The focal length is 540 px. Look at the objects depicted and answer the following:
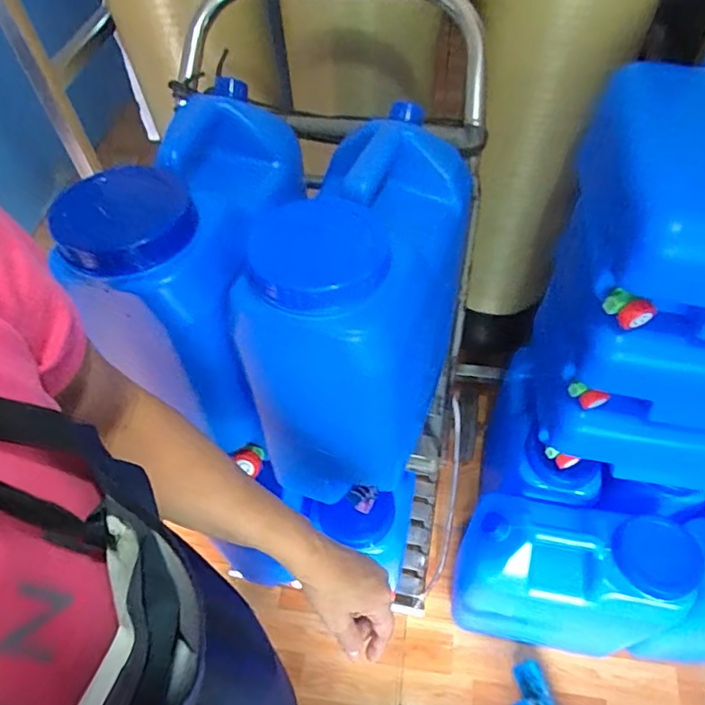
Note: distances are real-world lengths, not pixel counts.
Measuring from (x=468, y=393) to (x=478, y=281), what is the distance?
1.244ft

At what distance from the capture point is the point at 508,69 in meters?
0.841

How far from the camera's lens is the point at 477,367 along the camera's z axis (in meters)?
1.380

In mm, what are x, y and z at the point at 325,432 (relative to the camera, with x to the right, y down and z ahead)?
(-29, 84, 573)

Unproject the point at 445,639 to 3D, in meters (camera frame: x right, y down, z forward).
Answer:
(0.202, 0.624, 1.179)

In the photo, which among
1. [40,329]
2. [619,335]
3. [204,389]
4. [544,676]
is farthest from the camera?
[544,676]

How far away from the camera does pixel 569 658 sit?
1155 millimetres

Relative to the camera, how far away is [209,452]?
1.429 feet

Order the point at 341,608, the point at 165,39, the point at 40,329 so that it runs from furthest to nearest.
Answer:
the point at 165,39 → the point at 341,608 → the point at 40,329

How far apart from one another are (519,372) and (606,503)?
0.997ft

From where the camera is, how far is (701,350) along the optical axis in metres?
0.647

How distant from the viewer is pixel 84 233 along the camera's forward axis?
0.456 metres

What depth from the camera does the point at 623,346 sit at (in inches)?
26.61

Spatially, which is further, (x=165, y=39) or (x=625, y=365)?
(x=165, y=39)

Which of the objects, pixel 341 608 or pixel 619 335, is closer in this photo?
pixel 341 608

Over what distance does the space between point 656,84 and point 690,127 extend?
0.081 meters

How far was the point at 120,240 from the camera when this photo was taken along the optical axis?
0.460 metres

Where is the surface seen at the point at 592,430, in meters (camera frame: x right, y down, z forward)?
(0.358, 0.116, 0.810)

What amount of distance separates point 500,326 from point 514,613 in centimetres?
62.3

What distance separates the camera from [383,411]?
0.524 metres

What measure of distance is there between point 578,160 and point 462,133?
0.314m

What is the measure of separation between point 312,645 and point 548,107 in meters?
1.147

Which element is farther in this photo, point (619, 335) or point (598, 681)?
point (598, 681)
